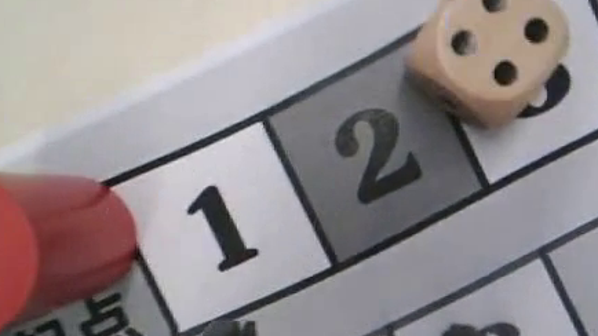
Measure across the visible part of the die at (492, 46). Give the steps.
Real span: about 2.9 cm
Opposite edges: (437, 7), (545, 84)
Span in pixels = sqrt((545 - 437)^2 + (84 - 7)^2) = 133 px
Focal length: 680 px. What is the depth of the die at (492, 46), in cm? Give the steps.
Depth = focal length * real span / span in pixels = 680 * 2.9 / 133 = 14.8 cm
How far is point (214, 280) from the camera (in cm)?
18.3
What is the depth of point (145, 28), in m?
0.180
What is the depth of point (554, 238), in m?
0.179
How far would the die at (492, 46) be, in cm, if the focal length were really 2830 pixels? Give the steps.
Depth = focal length * real span / span in pixels = 2830 * 2.9 / 133 = 61.7 cm
